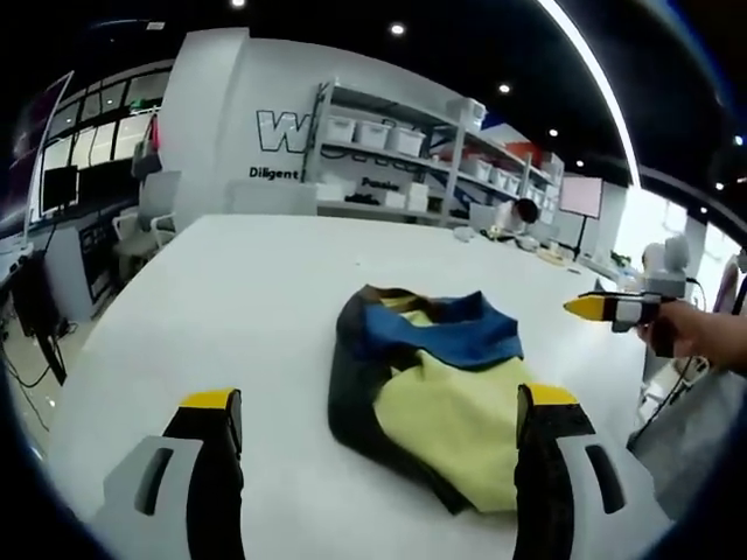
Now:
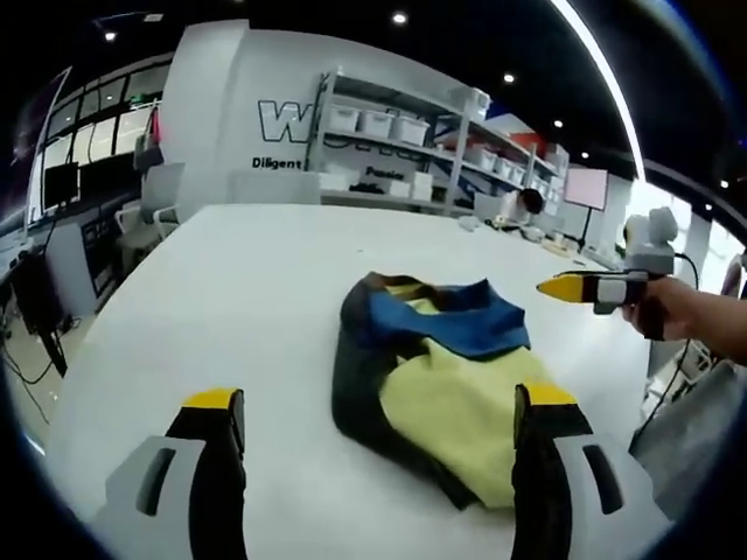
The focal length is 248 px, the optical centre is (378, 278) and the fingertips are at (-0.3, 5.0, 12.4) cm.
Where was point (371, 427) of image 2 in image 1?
[366, 435]
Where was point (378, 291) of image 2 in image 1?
[373, 303]
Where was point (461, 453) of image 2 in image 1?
[454, 460]
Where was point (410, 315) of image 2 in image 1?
[404, 327]
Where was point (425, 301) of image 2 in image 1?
[419, 313]
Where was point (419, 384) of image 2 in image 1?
[413, 394]
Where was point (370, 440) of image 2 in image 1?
[366, 448]
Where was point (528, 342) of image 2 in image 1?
[521, 352]
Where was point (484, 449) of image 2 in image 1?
[477, 456]
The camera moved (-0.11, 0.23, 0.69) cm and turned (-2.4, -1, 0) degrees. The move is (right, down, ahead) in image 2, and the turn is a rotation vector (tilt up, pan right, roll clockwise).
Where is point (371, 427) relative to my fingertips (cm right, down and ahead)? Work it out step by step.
In image 1: (366, 435)
Lens distortion: too large to triangulate
Depth by eye ≈ 15.9 cm
Right of the camera ≈ -0.6 cm
Down from the camera ≈ 11.0 cm
From the fingertips = (right, down, depth) − fingertips = (-0.6, 11.0, 15.9) − (-0.3, 5.0, 12.4) = (-0.3, 6.0, 3.5) cm
Would the fingertips close on that exact spot? no
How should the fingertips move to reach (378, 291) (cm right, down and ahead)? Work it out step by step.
In image 1: (373, 303)
Lens distortion: small
With the camera's turn undone = (373, 303) rotated by (2.4, 1, 0) degrees = (377, 293)
Disparity in y = 293 − 291 = 2 px, too small to triangulate
Depth by eye ≈ 32.4 cm
Right of the camera = (x − centre x) × depth ÷ focal length = (378 − 378) × 32.4 ÷ 248 = 0.0 cm
Down from the camera = (y − centre y) × depth ÷ focal length = (291 − 278) × 32.4 ÷ 248 = 1.7 cm
From the fingertips = (right, down, depth) − fingertips = (0.0, 1.7, 32.4) − (-0.3, 5.0, 12.4) = (0.3, -3.3, 20.0) cm
Would the fingertips close on that exact spot? no
